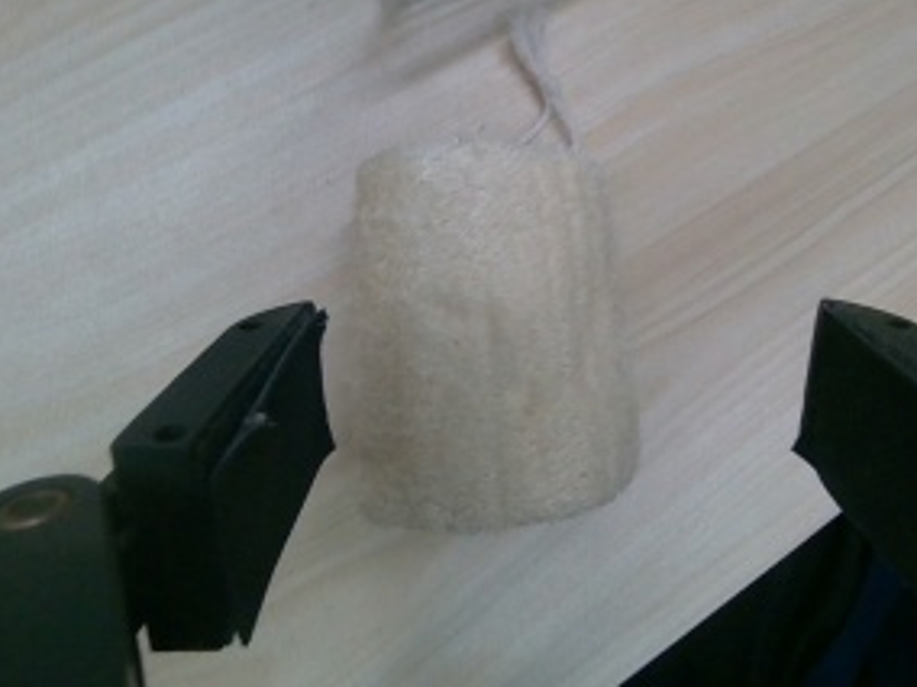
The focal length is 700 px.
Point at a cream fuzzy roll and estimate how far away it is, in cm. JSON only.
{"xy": [495, 437], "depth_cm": 13.5}
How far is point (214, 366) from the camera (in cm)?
8.0
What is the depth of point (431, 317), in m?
0.14
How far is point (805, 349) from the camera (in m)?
0.22
